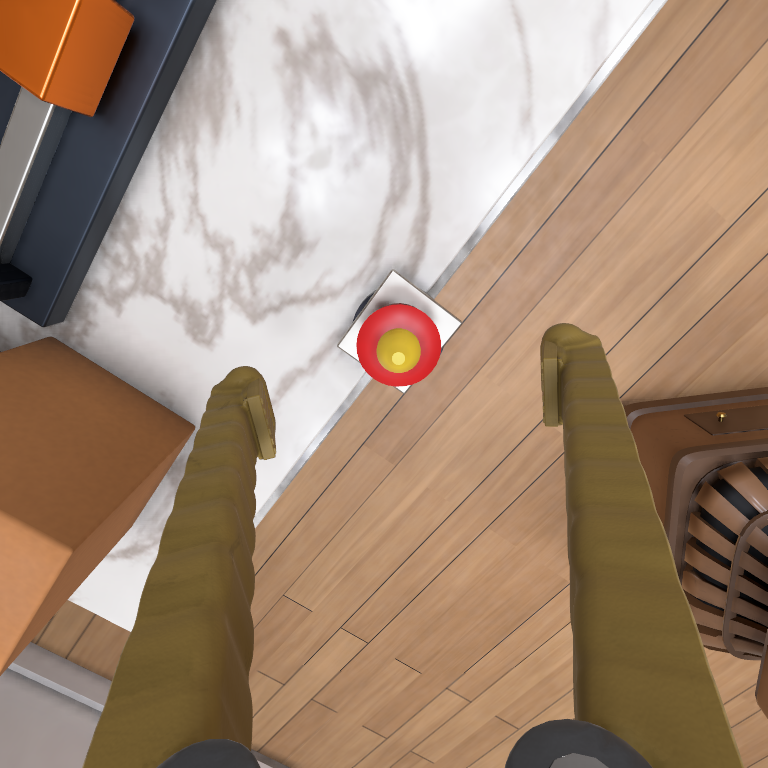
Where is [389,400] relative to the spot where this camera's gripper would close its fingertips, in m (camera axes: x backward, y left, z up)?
(-1.102, -0.007, -0.052)

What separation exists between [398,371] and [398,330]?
0.086 ft

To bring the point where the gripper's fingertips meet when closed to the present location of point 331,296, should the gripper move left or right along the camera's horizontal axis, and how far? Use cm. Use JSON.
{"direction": "left", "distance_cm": 4.9}

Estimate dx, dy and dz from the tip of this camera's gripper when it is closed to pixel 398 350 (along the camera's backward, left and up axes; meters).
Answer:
(-0.030, 0.001, 0.019)

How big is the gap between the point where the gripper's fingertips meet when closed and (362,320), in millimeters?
96

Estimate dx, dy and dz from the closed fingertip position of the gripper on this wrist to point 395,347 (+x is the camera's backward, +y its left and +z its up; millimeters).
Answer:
(-31, 3, 21)

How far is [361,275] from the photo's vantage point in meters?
0.318

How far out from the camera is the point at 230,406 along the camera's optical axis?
0.194 meters

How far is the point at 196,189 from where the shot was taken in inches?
11.87

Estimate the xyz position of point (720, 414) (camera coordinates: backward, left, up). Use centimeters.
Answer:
(-110.4, -84.9, -7.7)

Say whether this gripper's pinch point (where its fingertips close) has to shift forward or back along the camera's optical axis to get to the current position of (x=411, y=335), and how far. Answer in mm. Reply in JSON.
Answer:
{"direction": "forward", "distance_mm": 39}

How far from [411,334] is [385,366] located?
26 millimetres

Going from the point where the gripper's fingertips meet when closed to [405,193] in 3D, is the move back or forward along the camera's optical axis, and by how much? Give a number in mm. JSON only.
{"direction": "forward", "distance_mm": 64}

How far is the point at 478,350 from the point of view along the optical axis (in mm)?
1271

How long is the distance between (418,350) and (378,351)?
0.025m

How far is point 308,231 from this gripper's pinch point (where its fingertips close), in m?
0.144

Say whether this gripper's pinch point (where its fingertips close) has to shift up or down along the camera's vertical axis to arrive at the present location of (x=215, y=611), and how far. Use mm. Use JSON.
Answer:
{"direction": "down", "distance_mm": 47}

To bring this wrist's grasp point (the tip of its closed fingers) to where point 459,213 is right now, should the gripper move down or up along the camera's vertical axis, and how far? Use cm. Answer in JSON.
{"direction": "up", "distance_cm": 11.6}

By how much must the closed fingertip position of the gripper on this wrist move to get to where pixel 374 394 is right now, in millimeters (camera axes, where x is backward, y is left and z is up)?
(-1097, 39, -34)

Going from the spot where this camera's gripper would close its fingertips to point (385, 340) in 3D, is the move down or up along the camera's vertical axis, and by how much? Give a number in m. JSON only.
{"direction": "up", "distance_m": 0.025}
